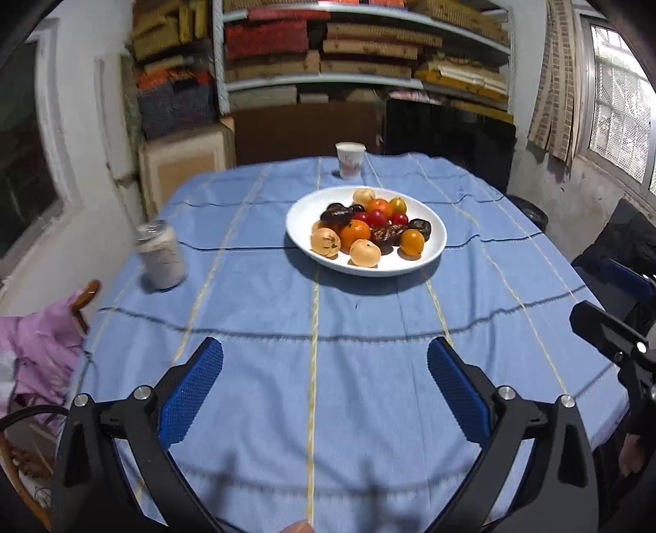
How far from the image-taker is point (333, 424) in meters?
0.196

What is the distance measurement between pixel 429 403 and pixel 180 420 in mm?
221

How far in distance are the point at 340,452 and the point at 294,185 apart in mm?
555

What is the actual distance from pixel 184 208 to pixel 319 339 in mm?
451

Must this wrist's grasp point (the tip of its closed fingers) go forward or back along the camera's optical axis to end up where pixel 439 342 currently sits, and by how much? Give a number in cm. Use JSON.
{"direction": "back", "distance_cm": 3.2}

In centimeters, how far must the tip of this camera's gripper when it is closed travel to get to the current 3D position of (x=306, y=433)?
12.6

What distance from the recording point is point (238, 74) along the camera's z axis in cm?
101.9

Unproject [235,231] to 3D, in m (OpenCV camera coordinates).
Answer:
(-0.162, -0.071, 0.436)

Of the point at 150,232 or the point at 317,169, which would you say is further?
the point at 317,169

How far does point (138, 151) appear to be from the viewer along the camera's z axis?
3.713ft

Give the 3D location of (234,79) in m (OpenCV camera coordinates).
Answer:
(-0.498, -1.063, 1.040)

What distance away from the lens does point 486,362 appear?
0.228 m

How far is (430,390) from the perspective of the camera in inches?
8.49

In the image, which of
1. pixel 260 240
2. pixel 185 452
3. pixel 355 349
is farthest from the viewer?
pixel 260 240

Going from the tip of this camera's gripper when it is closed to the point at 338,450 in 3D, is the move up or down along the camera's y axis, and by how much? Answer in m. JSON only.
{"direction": "down", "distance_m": 0.120}

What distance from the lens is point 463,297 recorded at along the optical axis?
306 millimetres

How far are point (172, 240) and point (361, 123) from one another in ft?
4.321

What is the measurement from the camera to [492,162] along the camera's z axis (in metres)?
1.330

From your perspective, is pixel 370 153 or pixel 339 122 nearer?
pixel 339 122

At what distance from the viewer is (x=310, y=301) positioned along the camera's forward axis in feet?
1.021

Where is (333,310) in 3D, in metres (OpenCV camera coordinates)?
(0.011, 0.048, 0.300)

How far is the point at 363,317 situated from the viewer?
0.292 meters

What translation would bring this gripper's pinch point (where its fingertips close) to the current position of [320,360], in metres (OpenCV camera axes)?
(-0.004, 0.058, 0.119)

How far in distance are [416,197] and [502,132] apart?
1410 mm

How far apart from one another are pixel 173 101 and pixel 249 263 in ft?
4.963

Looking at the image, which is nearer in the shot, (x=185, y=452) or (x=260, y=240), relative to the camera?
(x=185, y=452)

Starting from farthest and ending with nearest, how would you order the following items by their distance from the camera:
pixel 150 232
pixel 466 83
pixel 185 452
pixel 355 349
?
pixel 466 83 → pixel 150 232 → pixel 355 349 → pixel 185 452
